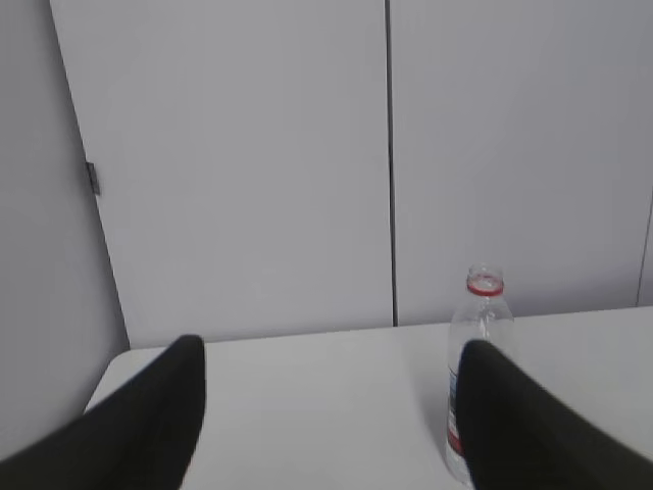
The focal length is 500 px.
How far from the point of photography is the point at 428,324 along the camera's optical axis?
0.783 meters

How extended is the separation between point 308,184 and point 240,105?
0.451ft

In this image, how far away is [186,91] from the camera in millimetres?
647

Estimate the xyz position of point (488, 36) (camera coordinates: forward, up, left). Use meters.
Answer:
(0.631, 0.240, -0.202)

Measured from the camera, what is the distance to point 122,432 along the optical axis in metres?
0.076

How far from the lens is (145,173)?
26.89 inches

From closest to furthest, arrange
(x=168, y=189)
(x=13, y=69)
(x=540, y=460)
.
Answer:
(x=540, y=460), (x=13, y=69), (x=168, y=189)

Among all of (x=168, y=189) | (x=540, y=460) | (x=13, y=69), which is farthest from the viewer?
(x=168, y=189)

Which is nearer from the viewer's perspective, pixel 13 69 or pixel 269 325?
pixel 13 69

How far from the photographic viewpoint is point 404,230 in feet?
2.364

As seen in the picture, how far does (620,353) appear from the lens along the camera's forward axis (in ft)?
2.205

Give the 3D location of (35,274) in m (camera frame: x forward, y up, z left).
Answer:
(0.594, -0.054, 0.342)

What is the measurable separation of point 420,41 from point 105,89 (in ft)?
1.319

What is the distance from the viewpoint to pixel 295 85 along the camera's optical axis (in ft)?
2.124

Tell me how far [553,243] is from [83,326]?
68.1cm

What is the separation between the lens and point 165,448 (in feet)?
0.294

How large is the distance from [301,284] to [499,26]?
1.433 ft

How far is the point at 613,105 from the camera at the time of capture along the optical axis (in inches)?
26.52

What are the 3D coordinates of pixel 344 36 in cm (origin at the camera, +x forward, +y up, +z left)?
(62.7, 23.9, -2.2)

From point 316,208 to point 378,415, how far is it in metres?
0.282

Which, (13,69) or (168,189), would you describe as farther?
(168,189)

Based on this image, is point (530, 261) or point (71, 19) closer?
point (71, 19)

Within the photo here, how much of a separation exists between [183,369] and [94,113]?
2.102ft
